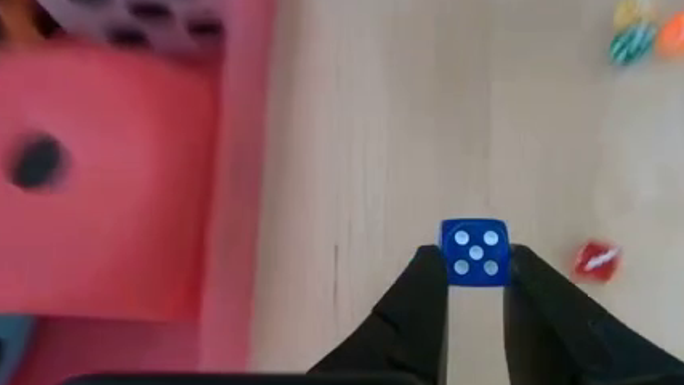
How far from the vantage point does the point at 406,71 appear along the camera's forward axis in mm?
233

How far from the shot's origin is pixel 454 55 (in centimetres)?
23.3

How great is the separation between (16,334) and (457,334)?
0.164m

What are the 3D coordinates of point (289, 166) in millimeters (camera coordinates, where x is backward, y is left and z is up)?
(-228, 22, 12)

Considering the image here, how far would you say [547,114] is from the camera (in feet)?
0.728

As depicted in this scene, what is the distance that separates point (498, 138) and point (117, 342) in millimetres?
176

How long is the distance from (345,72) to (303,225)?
72 mm

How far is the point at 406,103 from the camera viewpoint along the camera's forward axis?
230 mm

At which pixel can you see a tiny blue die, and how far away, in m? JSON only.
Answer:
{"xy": [474, 251], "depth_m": 0.100}

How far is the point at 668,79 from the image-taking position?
21.9 centimetres

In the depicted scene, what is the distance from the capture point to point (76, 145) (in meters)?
0.148

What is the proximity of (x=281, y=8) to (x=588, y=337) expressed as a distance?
8.67 inches

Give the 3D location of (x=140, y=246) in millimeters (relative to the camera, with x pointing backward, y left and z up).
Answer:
(-142, 51, -14)

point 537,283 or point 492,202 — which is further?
point 492,202

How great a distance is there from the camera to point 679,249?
0.202 metres

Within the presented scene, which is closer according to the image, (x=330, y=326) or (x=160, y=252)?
(x=160, y=252)

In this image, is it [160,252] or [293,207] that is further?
[293,207]

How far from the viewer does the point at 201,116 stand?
0.162 m
